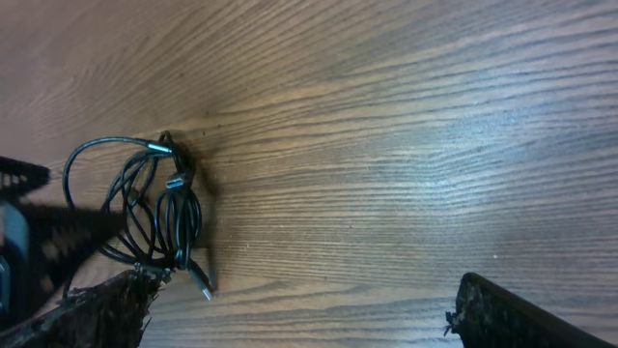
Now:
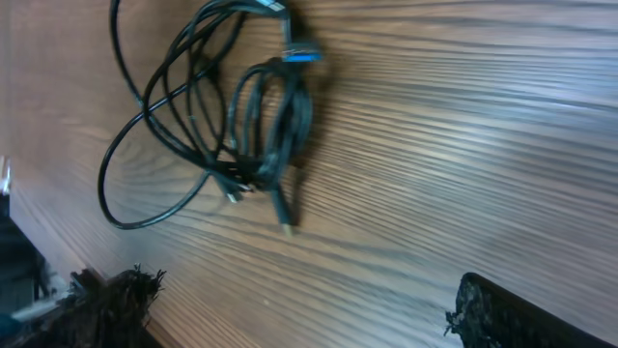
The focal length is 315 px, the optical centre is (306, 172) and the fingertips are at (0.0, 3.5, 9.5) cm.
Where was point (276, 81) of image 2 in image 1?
[178, 196]
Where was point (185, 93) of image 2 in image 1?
[124, 219]
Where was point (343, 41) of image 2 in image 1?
[216, 162]
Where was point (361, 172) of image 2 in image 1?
[242, 239]
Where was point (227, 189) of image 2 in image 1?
[159, 276]
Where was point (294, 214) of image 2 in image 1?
[212, 282]
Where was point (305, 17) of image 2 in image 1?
[191, 153]
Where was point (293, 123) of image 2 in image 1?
[191, 220]
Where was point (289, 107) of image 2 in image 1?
[185, 211]
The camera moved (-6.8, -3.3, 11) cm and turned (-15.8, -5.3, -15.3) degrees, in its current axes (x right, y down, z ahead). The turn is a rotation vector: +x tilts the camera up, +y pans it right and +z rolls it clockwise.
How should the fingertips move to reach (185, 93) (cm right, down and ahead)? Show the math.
Match in image 1: (124, 219)
Lens distortion: small, but the shift is too small to rely on once the turn is undone
Estimated depth ~ 27.1 cm
Right of the camera = (x - centre x) * depth / focal length = (185 - 306) * 27.1 / 315 = -10.4 cm
Down from the camera = (y - centre y) * depth / focal length = (93 - 172) * 27.1 / 315 = -6.8 cm
From the fingertips = (right, down, depth) - fingertips = (-10.4, -6.8, 27.1) - (0.0, 3.5, 9.5) = (-10.4, -10.3, 17.6) cm
Between the fingers? no
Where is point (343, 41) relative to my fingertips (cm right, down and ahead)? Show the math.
Match in image 1: (216, 162)
Lens distortion: small
With the camera's turn undone = (216, 162) rotated by (15.8, 5.3, 15.3) degrees = (260, 53)
Disparity in x = 260 - 343 = -83 px
Pixels from centre = 260 - 306 = -46 px
Depth = (focal length * move right - pixels from centre * move ahead) / disparity = (315 * (-6.8) - (-46) * 11) / (-83) = (-2142 - (-506)) / (-83) = -1636 / (-83) = 19.7 cm
Right of the camera = (x - centre x) * depth / focal length = (343 - 306) * 19.7 / 315 = 2.3 cm
Down from the camera = (y - centre y) * depth / focal length = (41 - 172) * 19.7 / 315 = -8.2 cm
From the fingertips = (right, down, depth) - fingertips = (2.3, -8.2, 19.7) - (0.0, 3.5, 9.5) = (2.3, -11.7, 10.2) cm
Between the fingers? no
